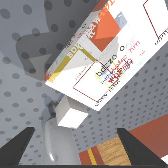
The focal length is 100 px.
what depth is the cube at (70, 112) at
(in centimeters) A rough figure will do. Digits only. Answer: 18
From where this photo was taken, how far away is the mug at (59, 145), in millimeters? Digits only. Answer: 187
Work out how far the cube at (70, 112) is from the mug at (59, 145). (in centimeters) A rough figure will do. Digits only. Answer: 6
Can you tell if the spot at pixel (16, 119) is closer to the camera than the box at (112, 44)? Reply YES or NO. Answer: NO
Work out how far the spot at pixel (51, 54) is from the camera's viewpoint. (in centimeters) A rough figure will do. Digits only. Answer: 16
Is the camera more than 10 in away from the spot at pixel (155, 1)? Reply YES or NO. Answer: NO
